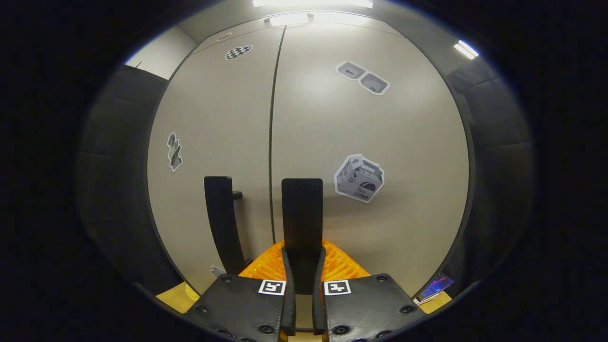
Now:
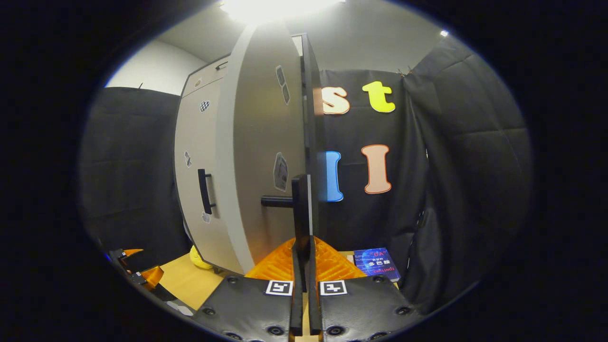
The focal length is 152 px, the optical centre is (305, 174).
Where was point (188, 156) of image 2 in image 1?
moved
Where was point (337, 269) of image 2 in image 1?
on the gripper
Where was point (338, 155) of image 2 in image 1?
hidden
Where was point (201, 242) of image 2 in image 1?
moved
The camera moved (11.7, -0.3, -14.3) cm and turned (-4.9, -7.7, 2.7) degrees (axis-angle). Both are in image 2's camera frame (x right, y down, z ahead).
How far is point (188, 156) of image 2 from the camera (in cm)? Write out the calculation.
Same point in image 1: it moved, so can't triangulate
Depth ≈ 14.4 cm
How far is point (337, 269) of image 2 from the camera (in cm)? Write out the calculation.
Same point in image 1: it moves with the camera, so can't triangulate
Depth ≈ 7.9 cm
